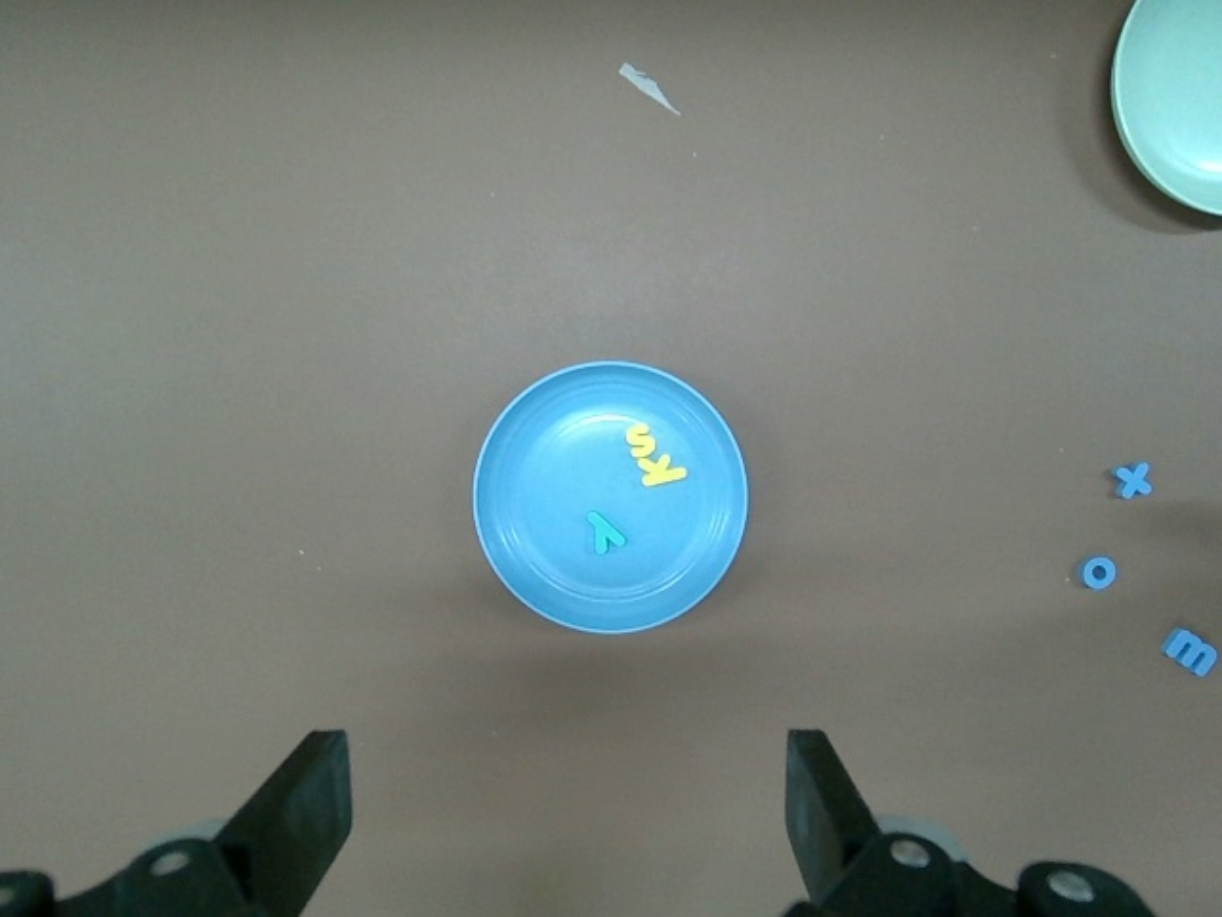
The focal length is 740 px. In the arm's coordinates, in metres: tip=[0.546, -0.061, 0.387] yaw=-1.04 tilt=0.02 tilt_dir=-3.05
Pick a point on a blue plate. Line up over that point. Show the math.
Blue plate: at (608, 469)
Spot straight below the gripper: (608, 495)
Error right in the image ≈ 0.001 m
Error up in the image ≈ 0.019 m
Image right, in the arm's axes = (cos(yaw), sin(yaw)) = (cos(-1.04), sin(-1.04)) = (0.506, -0.862)
Image up, in the arm's axes = (-sin(yaw), cos(yaw)) = (0.862, 0.506)
Move = error right × image right + error up × image up = 0.001 × (0.506, -0.862) + 0.019 × (0.862, 0.506) = (0.017, 0.009) m
New position = tip + move = (0.546, -0.061) + (0.017, 0.009) = (0.563, -0.052) m
Length of the move = √(0.017² + 0.009²) = 0.019 m
Lined up before moving (within 0.02 m)? 0.019 < 0.02, so yes
